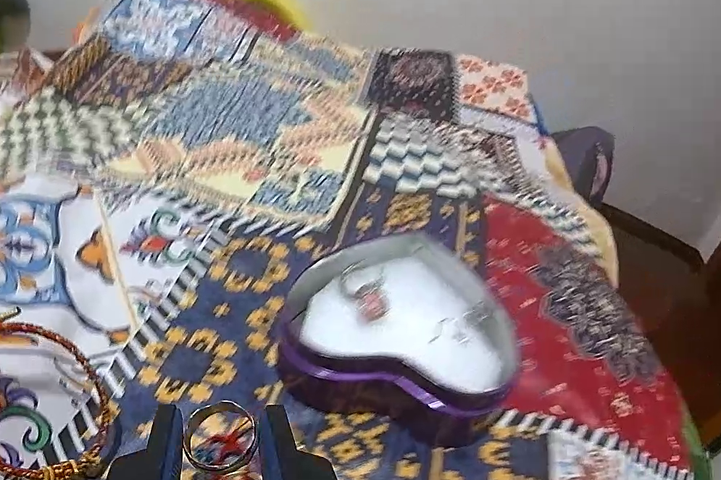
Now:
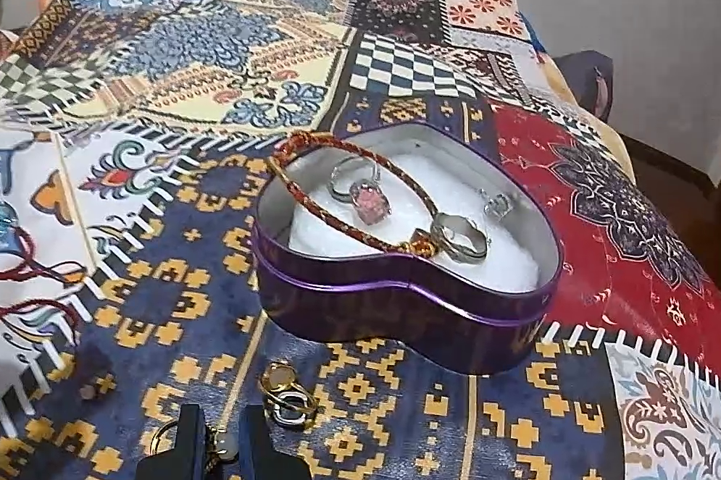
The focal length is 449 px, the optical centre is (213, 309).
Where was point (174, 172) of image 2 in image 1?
[206, 247]
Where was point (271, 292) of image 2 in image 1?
[286, 370]
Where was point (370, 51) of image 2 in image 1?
[386, 142]
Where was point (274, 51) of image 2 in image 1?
[300, 133]
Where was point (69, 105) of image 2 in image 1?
[108, 161]
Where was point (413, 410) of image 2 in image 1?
[390, 471]
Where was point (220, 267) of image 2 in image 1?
[244, 344]
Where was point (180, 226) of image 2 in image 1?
[211, 301]
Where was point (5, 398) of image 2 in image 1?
[61, 435]
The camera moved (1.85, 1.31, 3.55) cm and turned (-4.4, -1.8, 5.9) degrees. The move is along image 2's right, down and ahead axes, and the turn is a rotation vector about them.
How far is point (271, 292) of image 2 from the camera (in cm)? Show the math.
In image 1: (286, 370)
Lens distortion: small
Corrected for the turn = (286, 370) rotated by (4.4, 1.8, -5.9) degrees = (304, 327)
Disparity in y = 327 − 292 = 35 px
Pixels from centre = 327 − 309 = 18 px
Depth = (focal length × move down − pixels from centre × move ahead) ÷ disparity = (449 × 1.31 − 18 × 3.55) ÷ 35 = (588.19 − 63.9) ÷ 35 = 524.29 ÷ 35 = 15.0 cm
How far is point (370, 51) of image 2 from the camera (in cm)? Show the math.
In image 1: (386, 142)
Lens distortion: too large to triangulate
Estimated depth ≈ 26.4 cm
